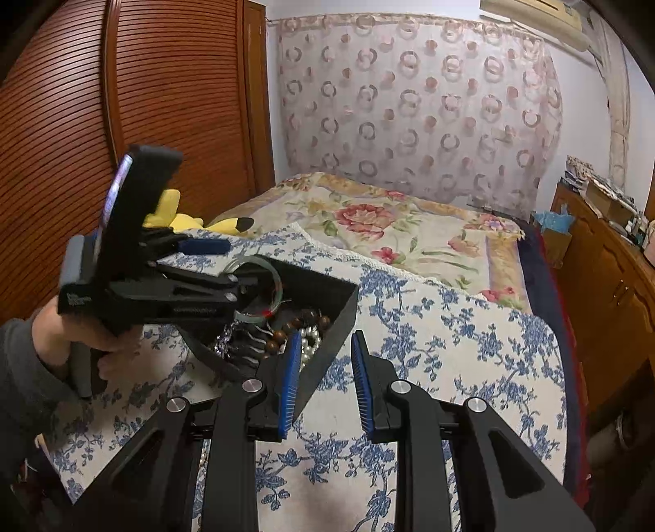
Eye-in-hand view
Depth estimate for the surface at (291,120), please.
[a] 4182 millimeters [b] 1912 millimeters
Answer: b
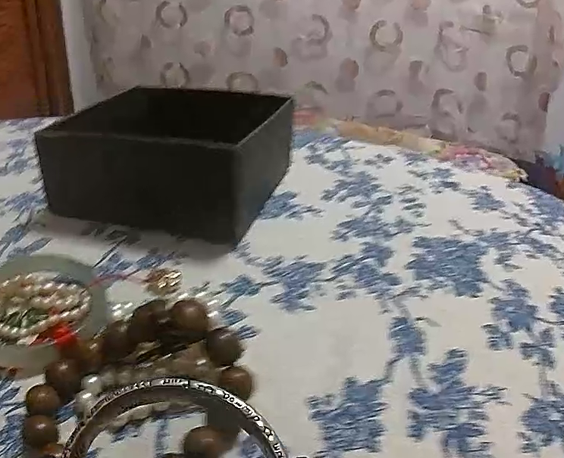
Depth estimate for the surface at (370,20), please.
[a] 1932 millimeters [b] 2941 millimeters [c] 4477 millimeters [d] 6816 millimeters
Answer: a
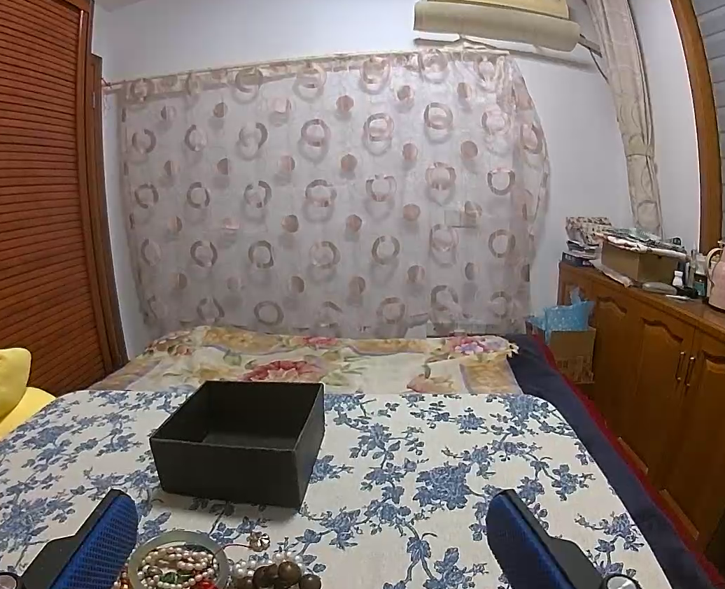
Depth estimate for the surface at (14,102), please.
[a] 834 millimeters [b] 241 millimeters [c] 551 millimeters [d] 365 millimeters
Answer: a
